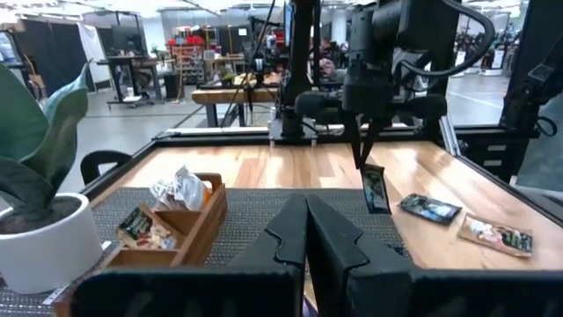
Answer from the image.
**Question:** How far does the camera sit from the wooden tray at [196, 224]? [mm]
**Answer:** 343 mm

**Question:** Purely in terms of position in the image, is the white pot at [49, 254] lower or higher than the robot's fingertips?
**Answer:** lower

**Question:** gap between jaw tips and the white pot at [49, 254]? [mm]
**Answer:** 337 mm

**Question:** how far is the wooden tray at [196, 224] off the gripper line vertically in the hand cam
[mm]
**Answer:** 132 mm down

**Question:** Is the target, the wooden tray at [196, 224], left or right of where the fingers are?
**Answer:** left

